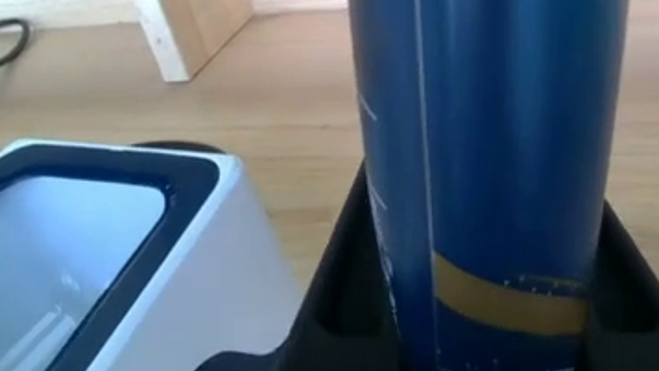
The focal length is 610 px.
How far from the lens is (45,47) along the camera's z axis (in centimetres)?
48.1

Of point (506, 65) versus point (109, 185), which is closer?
point (506, 65)

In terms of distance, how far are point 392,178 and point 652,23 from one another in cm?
30.6

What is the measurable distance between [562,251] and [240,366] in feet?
0.42

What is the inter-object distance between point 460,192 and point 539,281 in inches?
0.55

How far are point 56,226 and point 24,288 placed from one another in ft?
0.07

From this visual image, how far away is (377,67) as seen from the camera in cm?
6.0

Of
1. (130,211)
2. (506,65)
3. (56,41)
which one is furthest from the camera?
(56,41)

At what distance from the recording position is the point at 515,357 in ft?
0.22

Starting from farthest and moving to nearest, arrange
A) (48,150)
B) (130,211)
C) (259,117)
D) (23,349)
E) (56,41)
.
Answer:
(56,41)
(259,117)
(48,150)
(130,211)
(23,349)

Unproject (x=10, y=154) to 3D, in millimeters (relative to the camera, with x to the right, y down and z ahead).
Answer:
(-97, -10, 204)

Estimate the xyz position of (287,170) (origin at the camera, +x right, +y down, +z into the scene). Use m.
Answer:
(-0.018, -0.007, 0.285)

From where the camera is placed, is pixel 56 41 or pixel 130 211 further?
pixel 56 41

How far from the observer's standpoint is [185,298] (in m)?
0.15

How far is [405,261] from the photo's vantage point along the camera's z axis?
68 mm

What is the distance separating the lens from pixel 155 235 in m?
0.16

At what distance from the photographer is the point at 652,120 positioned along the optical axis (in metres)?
0.24

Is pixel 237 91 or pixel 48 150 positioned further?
pixel 237 91

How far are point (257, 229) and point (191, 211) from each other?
22 millimetres

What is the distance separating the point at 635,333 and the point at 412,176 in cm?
3.9

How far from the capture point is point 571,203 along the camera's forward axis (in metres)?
0.06

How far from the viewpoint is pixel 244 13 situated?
1.403 ft

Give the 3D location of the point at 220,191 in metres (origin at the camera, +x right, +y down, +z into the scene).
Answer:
(-0.027, 0.001, 0.164)
